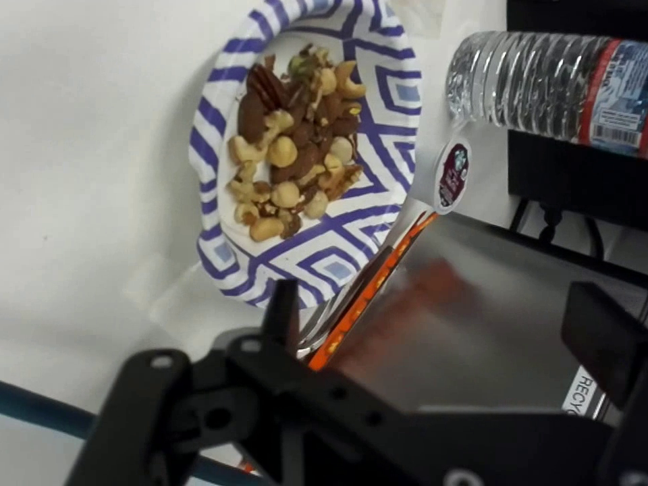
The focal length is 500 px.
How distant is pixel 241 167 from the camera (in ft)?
0.735

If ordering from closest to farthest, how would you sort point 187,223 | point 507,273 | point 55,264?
point 55,264 < point 187,223 < point 507,273

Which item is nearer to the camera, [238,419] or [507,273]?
[238,419]

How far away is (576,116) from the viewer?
0.306 m

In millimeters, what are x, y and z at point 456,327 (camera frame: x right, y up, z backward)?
(90, -58, -334)

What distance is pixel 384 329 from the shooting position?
0.340 meters

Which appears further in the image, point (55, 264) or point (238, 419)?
point (55, 264)

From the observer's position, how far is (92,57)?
166mm

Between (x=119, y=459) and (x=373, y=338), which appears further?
(x=373, y=338)

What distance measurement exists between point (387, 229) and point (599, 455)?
201 mm

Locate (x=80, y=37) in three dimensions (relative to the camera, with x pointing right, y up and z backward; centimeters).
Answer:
(-7.8, 6.6, -16.1)

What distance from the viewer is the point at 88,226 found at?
185 mm

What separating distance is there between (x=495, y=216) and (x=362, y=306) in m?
0.287

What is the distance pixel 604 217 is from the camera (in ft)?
1.655

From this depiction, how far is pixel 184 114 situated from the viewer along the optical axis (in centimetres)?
19.9

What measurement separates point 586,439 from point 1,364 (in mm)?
184

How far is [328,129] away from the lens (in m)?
0.256

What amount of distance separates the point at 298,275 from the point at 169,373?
0.491 feet

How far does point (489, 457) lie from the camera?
3.14 inches

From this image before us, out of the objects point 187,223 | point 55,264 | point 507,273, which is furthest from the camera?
point 507,273

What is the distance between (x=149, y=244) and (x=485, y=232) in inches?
10.61

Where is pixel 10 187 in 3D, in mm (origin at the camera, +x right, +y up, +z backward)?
(-99, 18, -160)

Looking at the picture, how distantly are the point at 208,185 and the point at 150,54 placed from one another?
2.12 inches
